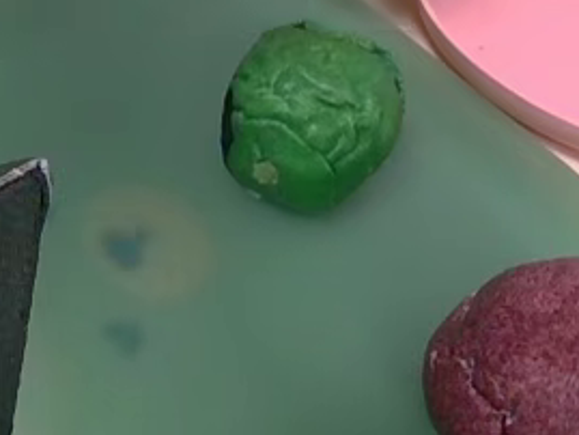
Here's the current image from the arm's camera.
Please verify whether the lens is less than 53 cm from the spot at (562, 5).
yes
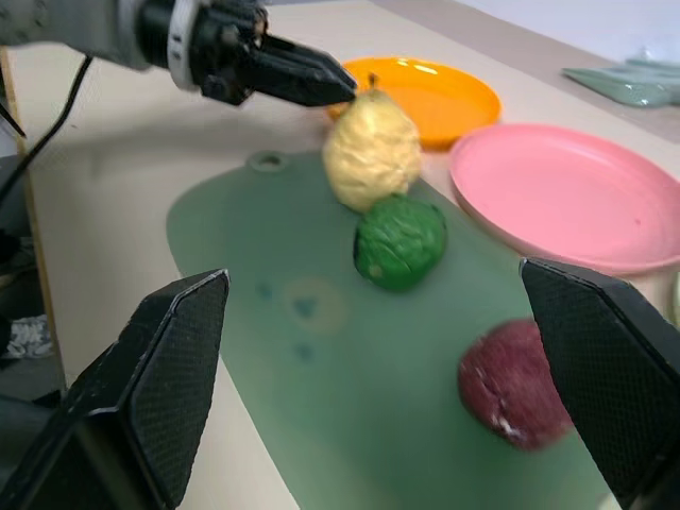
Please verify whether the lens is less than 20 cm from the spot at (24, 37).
no
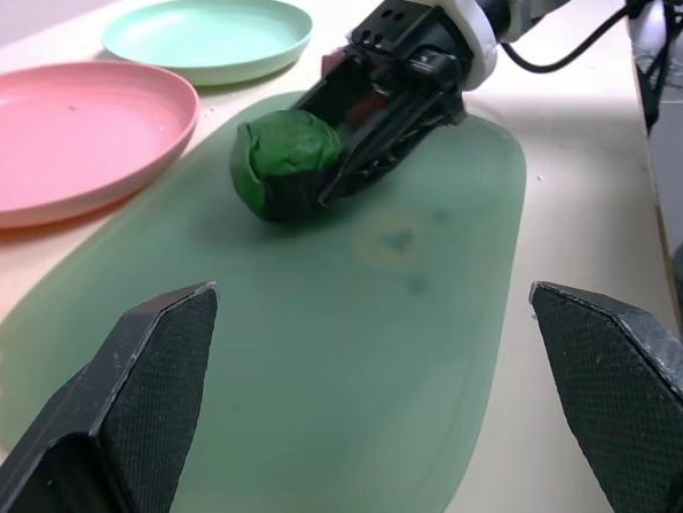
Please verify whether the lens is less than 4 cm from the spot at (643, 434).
no
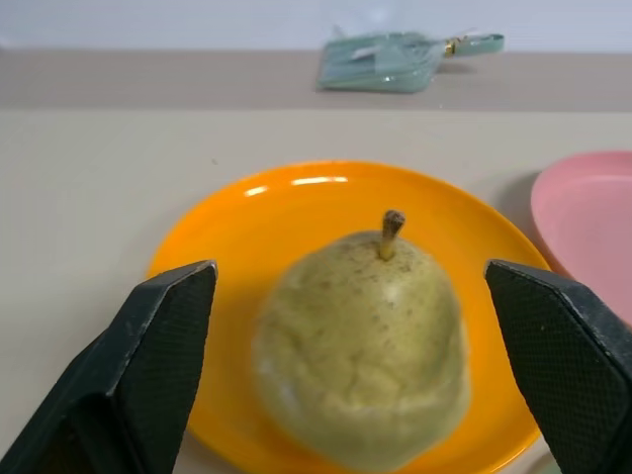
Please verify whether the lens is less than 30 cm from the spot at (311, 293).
yes
